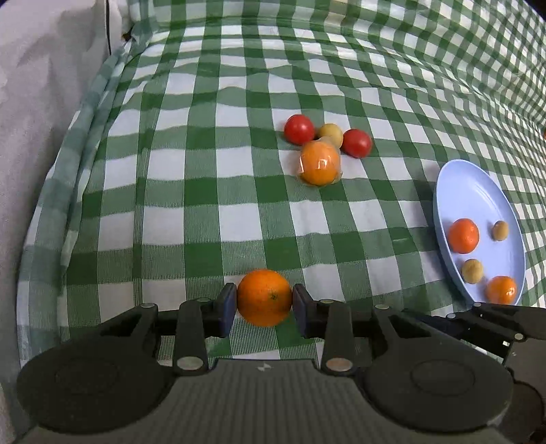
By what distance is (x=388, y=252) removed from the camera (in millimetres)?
213

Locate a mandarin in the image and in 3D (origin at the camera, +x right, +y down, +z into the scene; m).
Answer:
[264, 297], at (-0.001, 0.038, 0.137)

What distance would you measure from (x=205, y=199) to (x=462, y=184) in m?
0.316

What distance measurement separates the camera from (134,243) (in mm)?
177

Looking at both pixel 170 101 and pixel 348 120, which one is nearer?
pixel 170 101

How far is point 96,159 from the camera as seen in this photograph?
197 mm

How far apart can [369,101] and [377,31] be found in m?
0.247

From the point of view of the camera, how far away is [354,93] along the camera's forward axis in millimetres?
291

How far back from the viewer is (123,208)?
0.619 feet

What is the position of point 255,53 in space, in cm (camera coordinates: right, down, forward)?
(-1.5, -24.9, 30.1)

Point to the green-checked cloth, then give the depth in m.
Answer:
[191, 191], 0.206 m

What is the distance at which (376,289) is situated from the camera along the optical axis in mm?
197

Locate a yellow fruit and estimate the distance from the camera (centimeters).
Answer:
[331,134], 24.1 centimeters

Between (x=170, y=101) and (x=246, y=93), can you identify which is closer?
(x=170, y=101)

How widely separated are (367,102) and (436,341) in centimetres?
31.4

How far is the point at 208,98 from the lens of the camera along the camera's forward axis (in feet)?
0.810

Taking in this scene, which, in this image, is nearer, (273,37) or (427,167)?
(427,167)

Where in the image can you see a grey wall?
(38, 85)

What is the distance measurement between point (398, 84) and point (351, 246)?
1.021ft

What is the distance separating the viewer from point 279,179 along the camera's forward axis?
0.741 ft

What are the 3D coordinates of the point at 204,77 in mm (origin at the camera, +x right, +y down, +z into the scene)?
(-73, -181, 261)

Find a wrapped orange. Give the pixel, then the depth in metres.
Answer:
[320, 163], 0.205 metres
